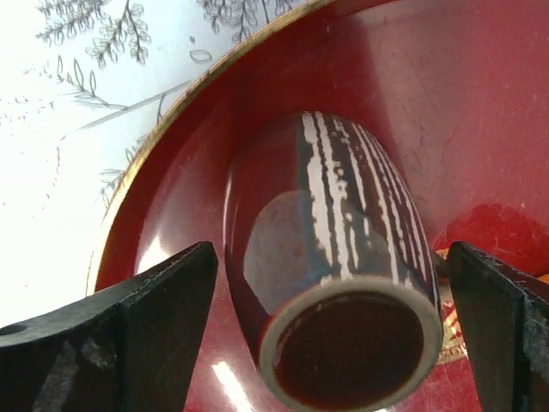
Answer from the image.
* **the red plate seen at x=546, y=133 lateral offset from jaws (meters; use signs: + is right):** +0.089
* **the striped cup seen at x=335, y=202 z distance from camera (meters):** 0.108
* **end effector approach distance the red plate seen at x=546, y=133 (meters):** 0.053
